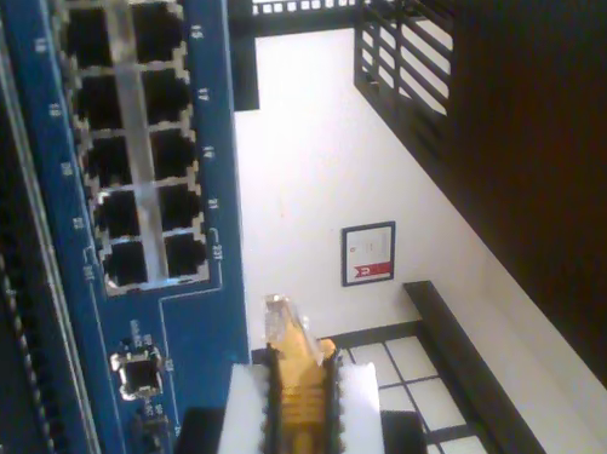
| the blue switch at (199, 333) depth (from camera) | 0.20 m. |
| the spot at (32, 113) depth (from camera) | 0.16 m. |
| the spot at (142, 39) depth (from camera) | 0.16 m. |
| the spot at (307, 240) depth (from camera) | 2.83 m. |
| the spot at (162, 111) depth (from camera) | 0.17 m. |
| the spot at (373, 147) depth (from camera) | 2.73 m. |
